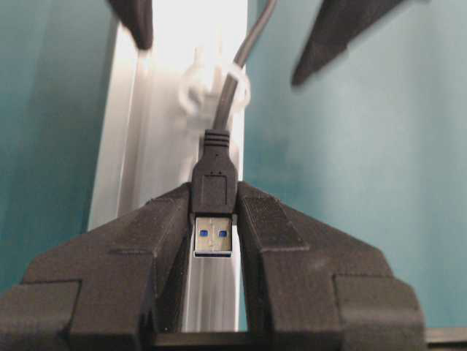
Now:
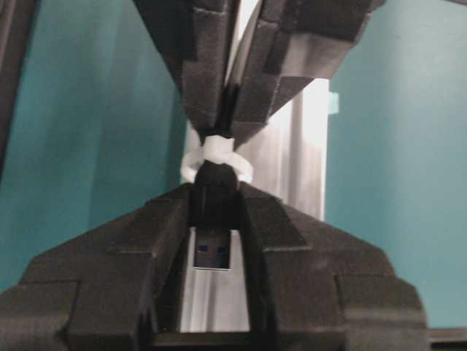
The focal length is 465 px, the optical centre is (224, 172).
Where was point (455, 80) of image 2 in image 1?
out of view
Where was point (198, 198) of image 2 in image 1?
moved
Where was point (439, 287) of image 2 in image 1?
out of view
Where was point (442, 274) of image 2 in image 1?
out of view
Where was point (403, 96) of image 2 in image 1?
out of view
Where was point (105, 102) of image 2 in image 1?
out of view
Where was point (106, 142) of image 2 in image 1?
out of view
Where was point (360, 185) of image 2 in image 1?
out of view
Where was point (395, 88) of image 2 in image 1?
out of view
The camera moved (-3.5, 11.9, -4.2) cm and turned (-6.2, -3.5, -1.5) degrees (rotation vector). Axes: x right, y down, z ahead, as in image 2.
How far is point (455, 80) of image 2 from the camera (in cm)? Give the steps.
Same point in image 1: out of view, so can't triangulate
Depth by eye ~ 23.2 cm
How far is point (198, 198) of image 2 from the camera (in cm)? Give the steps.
Same point in image 1: it moved, so can't triangulate
Depth by eye ~ 15.5 cm
